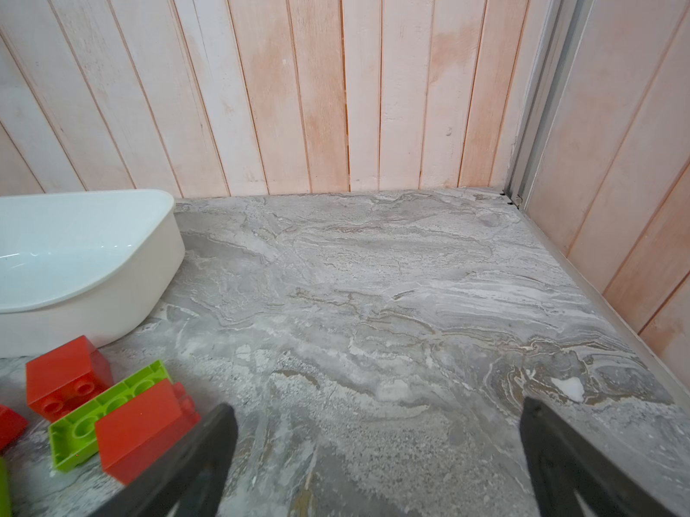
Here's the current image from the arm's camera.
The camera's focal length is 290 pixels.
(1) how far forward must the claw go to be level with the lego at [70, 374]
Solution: 0.079 m or so.
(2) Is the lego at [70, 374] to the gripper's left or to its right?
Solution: Left, that's it.
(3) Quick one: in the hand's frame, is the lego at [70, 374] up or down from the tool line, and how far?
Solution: Move 0.067 m down.
